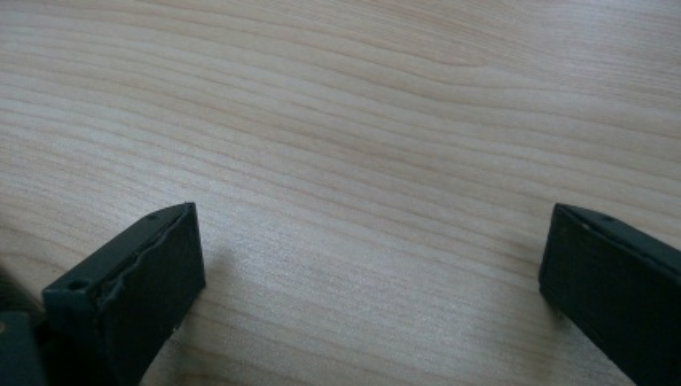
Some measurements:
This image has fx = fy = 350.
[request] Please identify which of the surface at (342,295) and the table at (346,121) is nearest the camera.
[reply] surface at (342,295)
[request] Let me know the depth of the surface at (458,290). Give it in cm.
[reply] 9.3
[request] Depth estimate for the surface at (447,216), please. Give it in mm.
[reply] 102
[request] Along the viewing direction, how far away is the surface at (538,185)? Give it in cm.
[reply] 10.7
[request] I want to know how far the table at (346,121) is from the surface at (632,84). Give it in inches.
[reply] 4.1
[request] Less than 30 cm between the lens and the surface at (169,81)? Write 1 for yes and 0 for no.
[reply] 1
